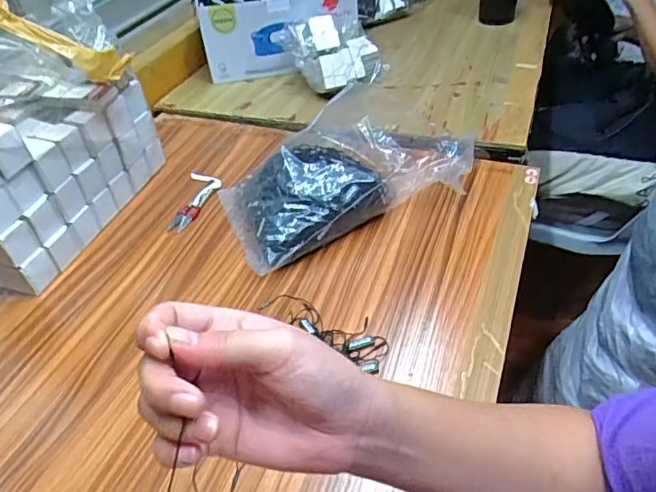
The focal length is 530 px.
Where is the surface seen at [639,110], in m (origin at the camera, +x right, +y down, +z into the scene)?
(0.644, -0.280, 1.101)

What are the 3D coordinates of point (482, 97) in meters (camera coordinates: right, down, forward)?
(0.248, -0.239, 0.856)

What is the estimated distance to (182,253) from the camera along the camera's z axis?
64.4 centimetres

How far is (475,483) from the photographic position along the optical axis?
298 mm

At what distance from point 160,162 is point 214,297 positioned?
11.22 inches

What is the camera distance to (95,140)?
0.645 metres

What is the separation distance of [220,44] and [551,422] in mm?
805

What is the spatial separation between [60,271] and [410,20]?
87.1 cm

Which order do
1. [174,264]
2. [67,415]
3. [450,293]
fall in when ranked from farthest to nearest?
[174,264] → [450,293] → [67,415]

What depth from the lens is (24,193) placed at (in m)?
0.570

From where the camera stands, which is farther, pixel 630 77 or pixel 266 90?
pixel 630 77

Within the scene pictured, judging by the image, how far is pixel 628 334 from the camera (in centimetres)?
79.4

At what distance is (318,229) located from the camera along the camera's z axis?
1.967 feet

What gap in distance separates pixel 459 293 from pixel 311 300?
157 mm

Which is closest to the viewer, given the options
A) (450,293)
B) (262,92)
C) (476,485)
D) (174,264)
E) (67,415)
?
(476,485)

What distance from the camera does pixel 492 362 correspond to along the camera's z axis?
0.497 m

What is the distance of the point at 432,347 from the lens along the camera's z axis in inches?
20.10

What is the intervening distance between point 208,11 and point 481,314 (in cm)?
66.0

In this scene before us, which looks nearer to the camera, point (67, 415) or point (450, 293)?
point (67, 415)

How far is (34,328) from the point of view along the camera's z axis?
1.887 ft

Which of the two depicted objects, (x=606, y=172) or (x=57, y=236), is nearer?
(x=57, y=236)

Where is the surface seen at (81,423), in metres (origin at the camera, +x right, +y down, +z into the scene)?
(-0.223, 0.160, 0.482)

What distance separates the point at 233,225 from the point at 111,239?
6.45 inches
